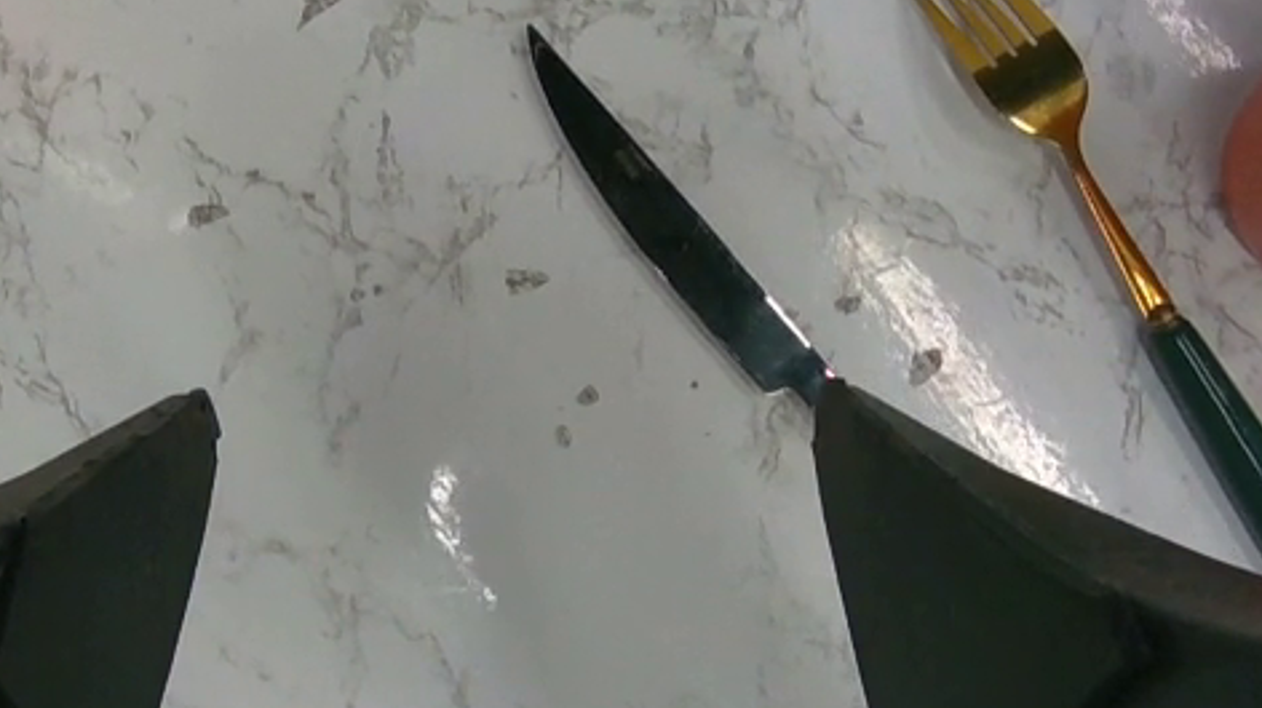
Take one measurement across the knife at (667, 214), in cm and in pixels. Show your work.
Real span ≈ 1.7 cm
Opposite edges: (635, 242), (686, 199)
Span in pixels = √((686 − 635)² + (242 − 199)²) = 67 px
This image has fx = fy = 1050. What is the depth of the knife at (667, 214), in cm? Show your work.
Depth = focal length × real span / span in pixels = 1050 × 1.7 / 67 = 26.6 cm
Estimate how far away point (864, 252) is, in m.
0.269
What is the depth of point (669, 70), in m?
0.274
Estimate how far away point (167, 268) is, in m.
0.275
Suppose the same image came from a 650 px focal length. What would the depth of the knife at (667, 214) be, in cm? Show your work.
Depth = focal length × real span / span in pixels = 650 × 1.7 / 67 = 16.5 cm
